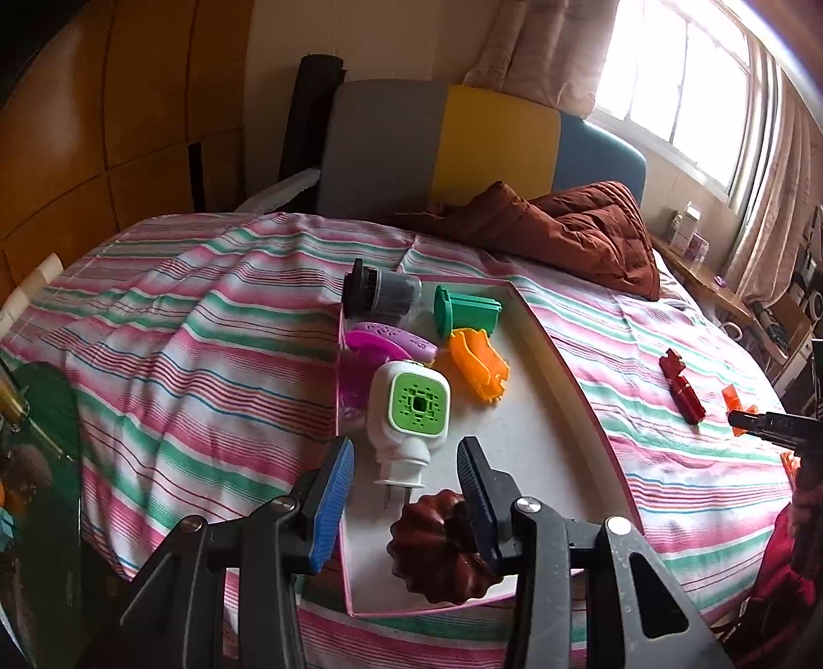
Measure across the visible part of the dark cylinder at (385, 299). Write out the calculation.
Physical size ≈ 6.9 cm
Opposite edges: (342, 285), (412, 308)
Size in pixels = √((412 - 342)² + (308 - 285)²) = 74 px
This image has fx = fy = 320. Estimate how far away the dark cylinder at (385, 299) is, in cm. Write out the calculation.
Distance = focal length · physical size / size in pixels = 320 · 6.9 / 74 = 29.8 cm
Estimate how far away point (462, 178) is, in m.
0.87
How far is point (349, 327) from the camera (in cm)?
29.8
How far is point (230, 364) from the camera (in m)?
0.26
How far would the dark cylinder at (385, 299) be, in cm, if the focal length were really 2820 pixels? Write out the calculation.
Distance = focal length · physical size / size in pixels = 2820 · 6.9 / 74 = 262.9 cm
